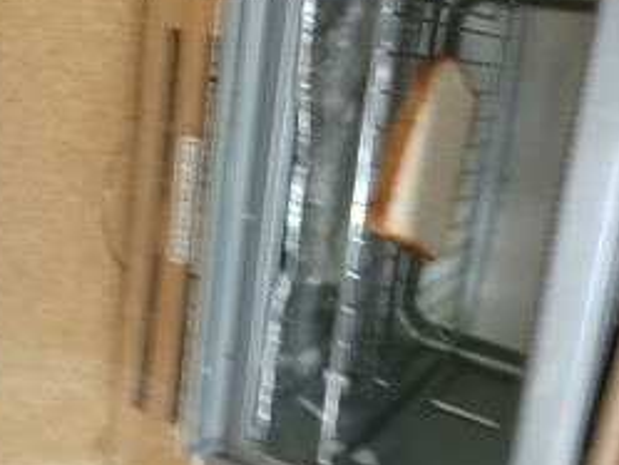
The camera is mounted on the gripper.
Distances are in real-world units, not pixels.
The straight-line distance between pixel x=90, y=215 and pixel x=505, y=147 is thirty-one centimetres.
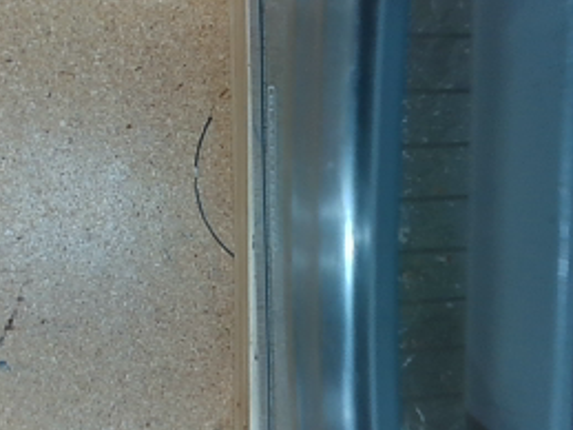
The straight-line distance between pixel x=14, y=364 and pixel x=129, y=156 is twelve centimetres.
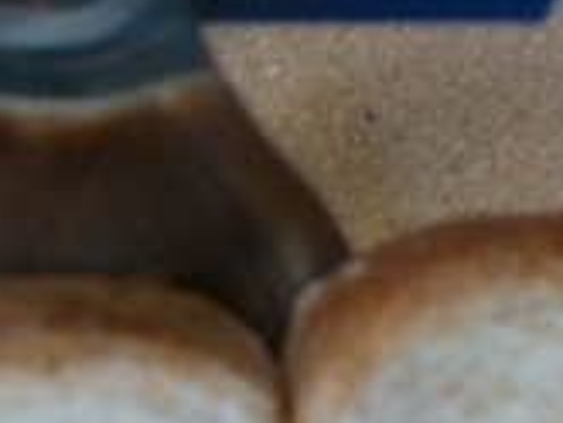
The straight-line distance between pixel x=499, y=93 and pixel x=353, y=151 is three centimetres.
